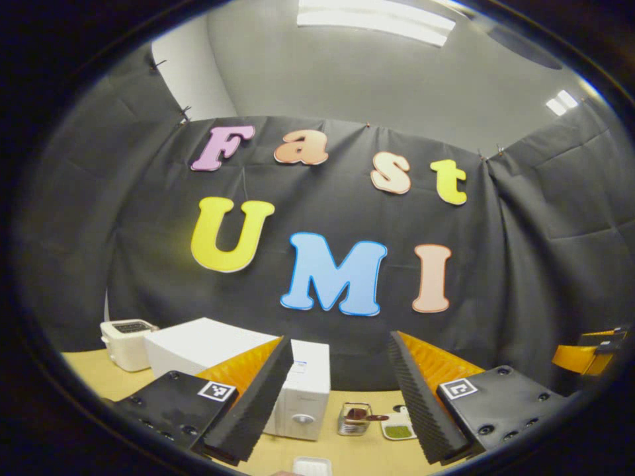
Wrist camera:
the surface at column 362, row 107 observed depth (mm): 1950
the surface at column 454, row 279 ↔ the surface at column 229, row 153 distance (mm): 1240
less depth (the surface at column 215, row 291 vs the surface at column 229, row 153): surface at column 215, row 291
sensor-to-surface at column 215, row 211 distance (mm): 806
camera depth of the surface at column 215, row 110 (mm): 1878
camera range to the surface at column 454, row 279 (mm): 711
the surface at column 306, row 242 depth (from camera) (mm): 773
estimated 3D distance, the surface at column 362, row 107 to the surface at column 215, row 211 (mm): 2145
